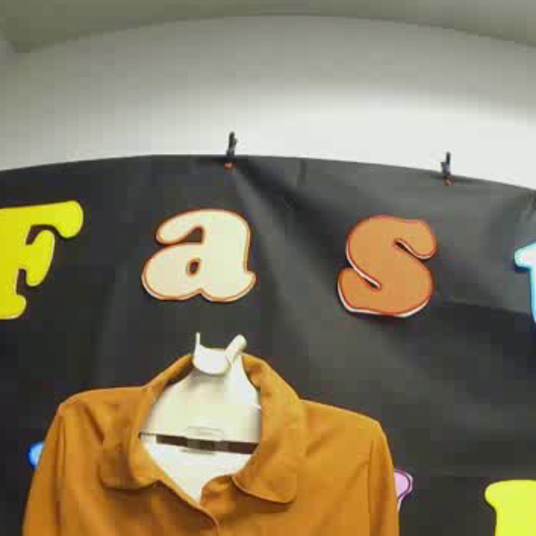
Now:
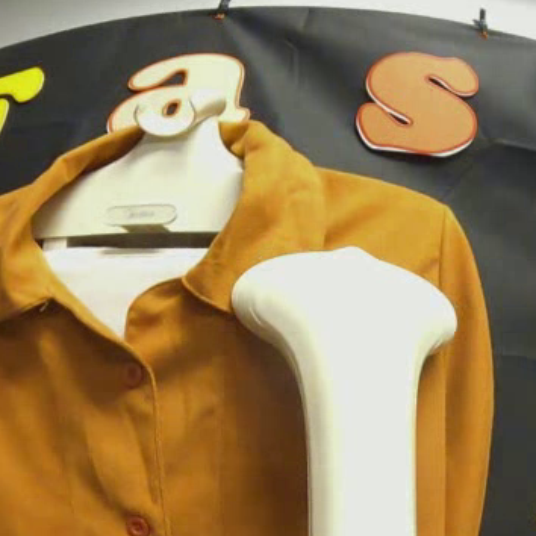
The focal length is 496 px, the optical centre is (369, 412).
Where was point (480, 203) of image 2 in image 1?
[432, 354]
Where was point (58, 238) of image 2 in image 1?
[150, 434]
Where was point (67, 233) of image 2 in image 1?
[155, 431]
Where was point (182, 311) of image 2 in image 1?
[231, 492]
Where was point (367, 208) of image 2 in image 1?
[329, 431]
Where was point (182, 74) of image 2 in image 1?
[200, 232]
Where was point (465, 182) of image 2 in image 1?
[421, 336]
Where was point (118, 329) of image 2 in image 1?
[197, 499]
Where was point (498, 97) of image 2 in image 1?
[453, 254]
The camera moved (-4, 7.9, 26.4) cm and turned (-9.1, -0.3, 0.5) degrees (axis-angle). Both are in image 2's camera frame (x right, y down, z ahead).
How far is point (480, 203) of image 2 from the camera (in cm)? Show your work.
In image 1: (432, 354)
Lens distortion: too large to triangulate
Estimated depth ≈ 68.8 cm
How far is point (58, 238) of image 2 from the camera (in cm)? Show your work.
In image 1: (150, 434)
Lens distortion: too large to triangulate
Estimated depth ≈ 26.0 cm
